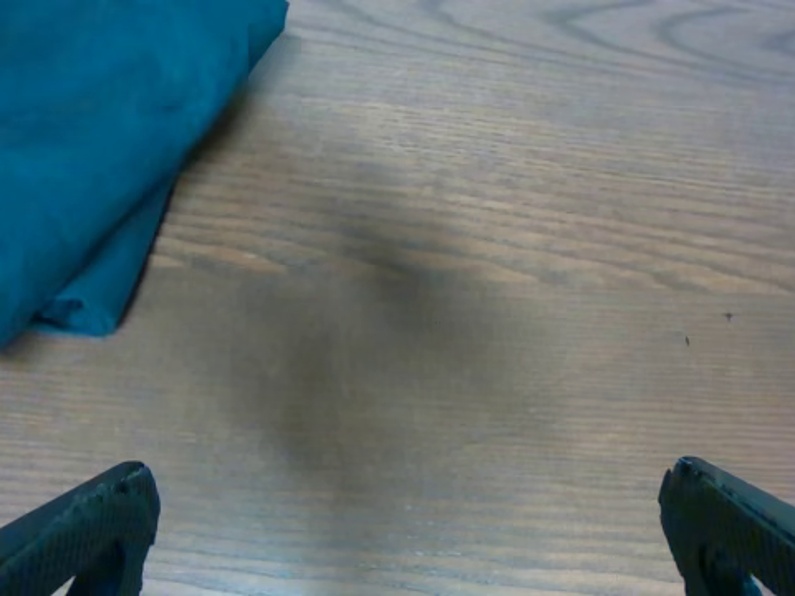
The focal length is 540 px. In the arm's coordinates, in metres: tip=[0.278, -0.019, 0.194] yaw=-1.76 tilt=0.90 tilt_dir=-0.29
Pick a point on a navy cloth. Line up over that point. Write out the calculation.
Navy cloth: at (52, 98)
Going straight down, the gripper lands at: (357, 528)
Gap right in the picture ≈ -0.167 m
Gap up in the picture ≈ 0.193 m
Picture right, in the arm's axes = (cos(yaw), sin(yaw)) = (cos(-1.76), sin(-1.76)) = (-0.188, -0.982)
Picture up, in the arm's axes = (-sin(yaw), cos(yaw)) = (0.982, -0.188)
Move = gap right × picture right + gap up × picture up = -0.167 × (-0.188, -0.982) + 0.193 × (0.982, -0.188) = (0.221, 0.128) m
Target = tip + move = (0.278, -0.019) + (0.221, 0.128) = (0.499, 0.109) m
Distance to move = √(0.221² + 0.128²) = 0.255 m
Lined up before moving (within 0.02 m)? 0.255 ≥ 0.02, so no
